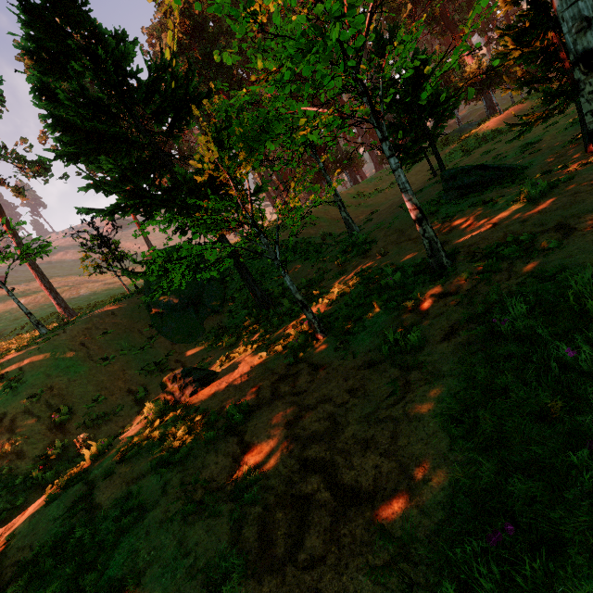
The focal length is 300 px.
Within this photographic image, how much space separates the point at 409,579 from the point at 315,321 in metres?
5.17

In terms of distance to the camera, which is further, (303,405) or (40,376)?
(40,376)

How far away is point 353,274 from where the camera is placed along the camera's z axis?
406 inches

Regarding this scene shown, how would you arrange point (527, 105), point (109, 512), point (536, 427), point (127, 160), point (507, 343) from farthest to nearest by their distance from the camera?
point (527, 105) > point (127, 160) > point (109, 512) > point (507, 343) > point (536, 427)

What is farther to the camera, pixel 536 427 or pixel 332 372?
pixel 332 372

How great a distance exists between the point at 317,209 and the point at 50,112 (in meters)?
20.5

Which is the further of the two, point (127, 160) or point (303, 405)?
point (127, 160)

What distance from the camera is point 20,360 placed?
40.2 feet

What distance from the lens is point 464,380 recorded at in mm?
3838

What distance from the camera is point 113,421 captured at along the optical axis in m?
10.7

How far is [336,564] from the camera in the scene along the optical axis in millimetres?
2781

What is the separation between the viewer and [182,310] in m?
15.5

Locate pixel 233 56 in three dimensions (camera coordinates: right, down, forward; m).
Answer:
(-1.18, -4.47, 5.53)

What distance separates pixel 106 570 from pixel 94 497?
1770 millimetres

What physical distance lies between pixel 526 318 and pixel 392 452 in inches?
101

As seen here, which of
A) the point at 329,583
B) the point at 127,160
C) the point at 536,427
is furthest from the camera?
the point at 127,160

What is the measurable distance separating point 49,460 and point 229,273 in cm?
1128

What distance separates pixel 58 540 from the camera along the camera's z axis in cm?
462

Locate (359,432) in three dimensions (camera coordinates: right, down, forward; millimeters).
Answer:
(896, 1917, 4188)

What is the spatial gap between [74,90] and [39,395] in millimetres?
10396

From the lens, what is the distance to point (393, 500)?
10.0ft

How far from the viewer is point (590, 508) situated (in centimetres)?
215

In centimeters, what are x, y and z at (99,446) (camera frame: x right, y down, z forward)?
(-426, 324, 641)
